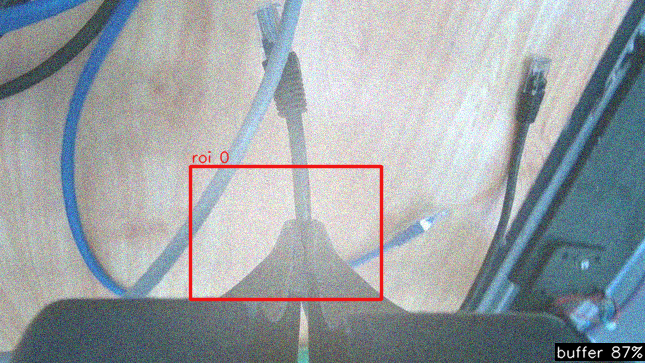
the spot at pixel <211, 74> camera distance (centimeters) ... 20
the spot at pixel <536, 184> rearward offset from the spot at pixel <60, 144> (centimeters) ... 11
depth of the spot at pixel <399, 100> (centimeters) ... 24
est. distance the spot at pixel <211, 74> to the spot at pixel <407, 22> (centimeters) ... 12
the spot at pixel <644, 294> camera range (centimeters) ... 41
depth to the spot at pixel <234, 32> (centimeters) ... 20
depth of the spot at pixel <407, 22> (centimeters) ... 22
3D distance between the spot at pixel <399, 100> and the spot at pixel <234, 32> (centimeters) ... 11
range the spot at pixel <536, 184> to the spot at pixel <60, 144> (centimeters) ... 33
